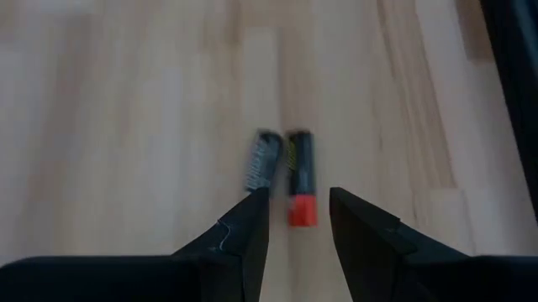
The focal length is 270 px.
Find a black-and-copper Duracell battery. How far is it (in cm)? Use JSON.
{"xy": [301, 210], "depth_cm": 13.1}
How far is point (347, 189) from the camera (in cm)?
14.5
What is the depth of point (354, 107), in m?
0.157
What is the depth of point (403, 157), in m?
0.150
